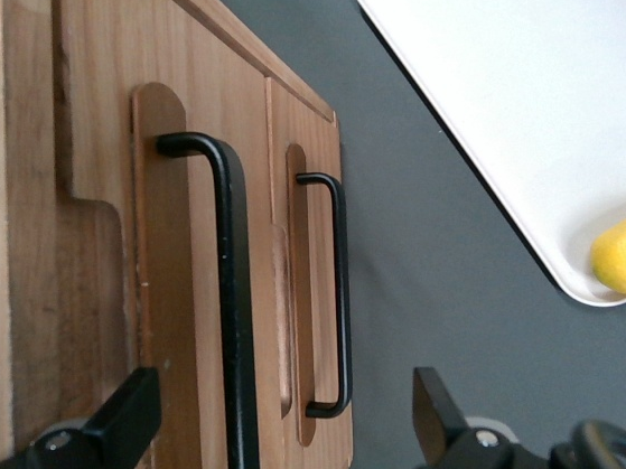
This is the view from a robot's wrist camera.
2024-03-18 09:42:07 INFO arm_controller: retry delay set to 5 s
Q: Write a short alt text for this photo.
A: A gripper's view of a small wooden cabinet beside a tray on a plain surface.
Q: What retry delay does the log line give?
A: 5 s
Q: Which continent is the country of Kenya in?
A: Africa
Q: How far back from the lens is pixel column 49, row 462?
A: 3.6 inches
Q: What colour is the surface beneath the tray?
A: The surface beneath the tray is a dark bluish grey.
Q: Please report the distance between the lens and the cream tray at column 483, row 93.
A: 14.9 inches
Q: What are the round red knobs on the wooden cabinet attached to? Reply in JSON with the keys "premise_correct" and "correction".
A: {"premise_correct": false, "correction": "The cabinet has long black bar handles, not round red knobs."}
